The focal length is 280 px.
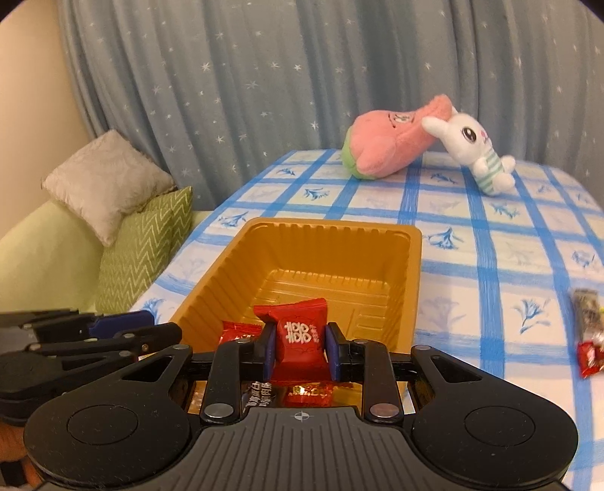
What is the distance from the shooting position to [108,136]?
37.19 inches

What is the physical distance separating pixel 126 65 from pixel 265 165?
0.82 meters

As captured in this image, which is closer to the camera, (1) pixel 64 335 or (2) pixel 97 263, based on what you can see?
(1) pixel 64 335

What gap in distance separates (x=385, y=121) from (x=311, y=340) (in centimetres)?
47.9

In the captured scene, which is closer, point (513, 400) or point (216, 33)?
point (513, 400)

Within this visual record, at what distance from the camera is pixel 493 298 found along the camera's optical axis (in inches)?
10.56

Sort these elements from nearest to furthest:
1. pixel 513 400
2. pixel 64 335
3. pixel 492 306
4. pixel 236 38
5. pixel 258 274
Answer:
1. pixel 513 400
2. pixel 64 335
3. pixel 492 306
4. pixel 258 274
5. pixel 236 38

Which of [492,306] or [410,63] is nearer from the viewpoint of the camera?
[492,306]

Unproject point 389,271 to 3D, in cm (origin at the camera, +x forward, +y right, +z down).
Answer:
(31.7, 10.2, 1.1)

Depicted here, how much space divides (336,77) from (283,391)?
0.73 meters

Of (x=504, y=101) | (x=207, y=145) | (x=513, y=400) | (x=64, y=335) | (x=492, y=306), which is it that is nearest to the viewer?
(x=513, y=400)

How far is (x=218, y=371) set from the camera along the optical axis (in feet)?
0.25

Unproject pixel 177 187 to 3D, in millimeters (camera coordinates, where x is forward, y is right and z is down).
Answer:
(1120, -542, -324)

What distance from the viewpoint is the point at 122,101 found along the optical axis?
895 millimetres

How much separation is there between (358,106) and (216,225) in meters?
0.51

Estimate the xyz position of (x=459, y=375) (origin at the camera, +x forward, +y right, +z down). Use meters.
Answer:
(0.069, 0.047, 0.034)

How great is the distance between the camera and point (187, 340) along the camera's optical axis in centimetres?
25.2

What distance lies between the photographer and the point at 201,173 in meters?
1.06

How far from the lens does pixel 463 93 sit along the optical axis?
1.684 feet

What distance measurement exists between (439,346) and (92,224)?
42.73 inches

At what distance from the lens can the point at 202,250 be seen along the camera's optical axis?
0.45m

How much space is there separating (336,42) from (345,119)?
0.23m

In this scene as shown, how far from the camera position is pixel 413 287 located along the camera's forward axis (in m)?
0.23
